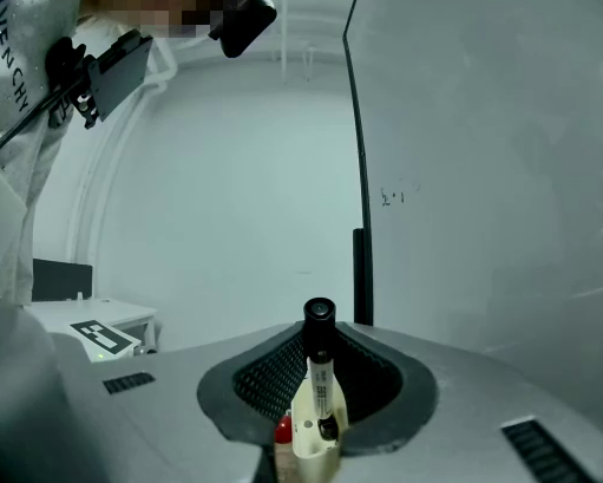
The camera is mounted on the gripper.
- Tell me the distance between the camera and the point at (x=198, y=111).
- About 1.47 m
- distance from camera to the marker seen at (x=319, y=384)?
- About 0.11 m
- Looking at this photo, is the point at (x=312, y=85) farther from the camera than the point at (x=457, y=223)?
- Yes
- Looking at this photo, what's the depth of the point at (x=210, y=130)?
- About 1.44 m
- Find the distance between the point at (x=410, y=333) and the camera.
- About 0.13 m
